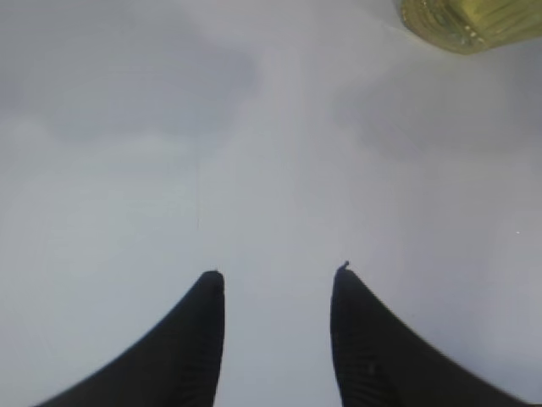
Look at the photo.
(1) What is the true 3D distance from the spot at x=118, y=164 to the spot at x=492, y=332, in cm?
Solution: ~27.5 cm
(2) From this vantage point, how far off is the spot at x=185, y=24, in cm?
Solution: ~24.1 cm
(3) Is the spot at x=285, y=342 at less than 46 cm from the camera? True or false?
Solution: true
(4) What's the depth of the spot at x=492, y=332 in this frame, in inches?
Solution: ~11.6 in
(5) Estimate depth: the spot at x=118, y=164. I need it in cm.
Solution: ~25.2 cm
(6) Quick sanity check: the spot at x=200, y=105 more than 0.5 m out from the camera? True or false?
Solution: false
